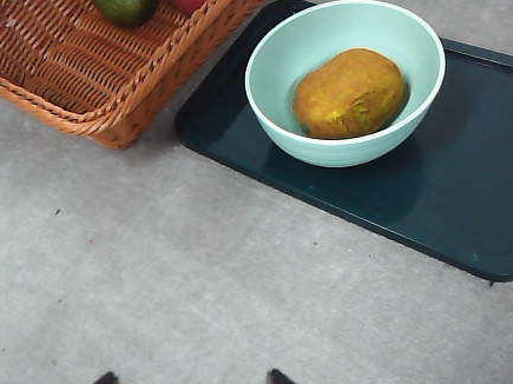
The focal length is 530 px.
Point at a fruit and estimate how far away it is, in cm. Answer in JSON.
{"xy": [343, 100], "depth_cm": 33.6}
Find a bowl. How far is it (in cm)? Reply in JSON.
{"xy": [320, 32], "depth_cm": 37.3}
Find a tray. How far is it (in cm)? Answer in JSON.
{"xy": [465, 192], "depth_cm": 33.5}
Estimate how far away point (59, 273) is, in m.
0.385
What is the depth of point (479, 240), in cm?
31.9
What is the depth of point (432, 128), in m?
0.364
